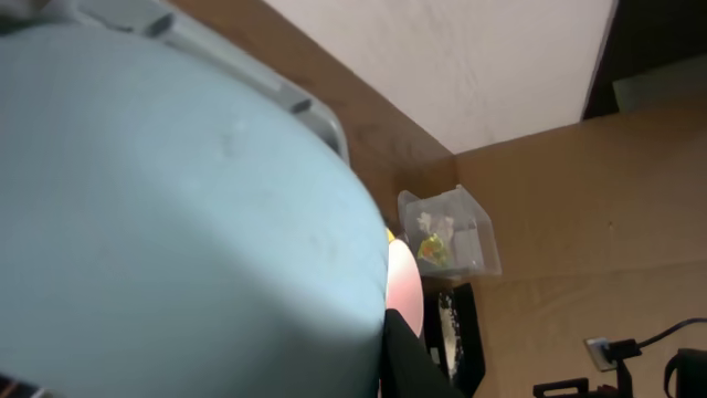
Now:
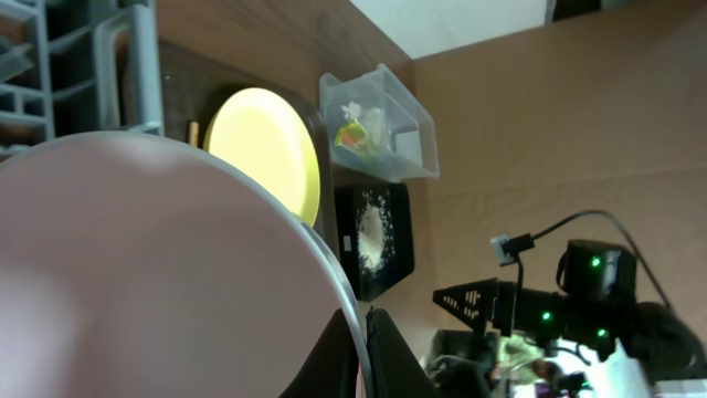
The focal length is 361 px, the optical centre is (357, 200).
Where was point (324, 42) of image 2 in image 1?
[397, 161]
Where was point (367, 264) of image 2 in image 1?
[446, 372]
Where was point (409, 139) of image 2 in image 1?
[467, 237]
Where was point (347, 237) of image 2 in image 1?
[434, 348]
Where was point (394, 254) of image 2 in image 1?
[463, 355]
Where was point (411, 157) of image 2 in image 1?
[473, 257]
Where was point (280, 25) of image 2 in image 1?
[370, 158]
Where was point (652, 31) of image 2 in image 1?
[684, 126]
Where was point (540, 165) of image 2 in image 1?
[592, 252]
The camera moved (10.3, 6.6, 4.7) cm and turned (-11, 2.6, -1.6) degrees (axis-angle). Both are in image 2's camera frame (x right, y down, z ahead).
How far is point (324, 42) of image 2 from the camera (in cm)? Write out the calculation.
Match in image 1: (397, 161)
Lens distortion: small
With the camera's turn undone = (397, 161) rotated by (11, -2.6, 1.6) degrees = (384, 90)
Parallax in x = 384 - 324 = 60 px
Pixels from centre = 384 - 357 = 27 px
Depth = (focal length · move right - pixels from centre · move ahead) / parallax = (361 · 10.3 - 27 · 4.7) / 60 = (3718.3 - 126.9) / 60 = 3591.4 / 60 = 59.9 cm
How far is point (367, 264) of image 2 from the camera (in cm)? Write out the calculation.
Match in image 1: (446, 372)
Lens distortion: small
With the camera's turn undone = (446, 372) rotated by (11, -2.6, 1.6) degrees = (420, 294)
Parallax in x = 420 - 367 = 53 px
Pixels from centre = 420 - 357 = 63 px
Depth = (focal length · move right - pixels from centre · move ahead) / parallax = (361 · 10.3 - 63 · 4.7) / 53 = (3718.3 - 296.1) / 53 = 3422.2 / 53 = 64.6 cm
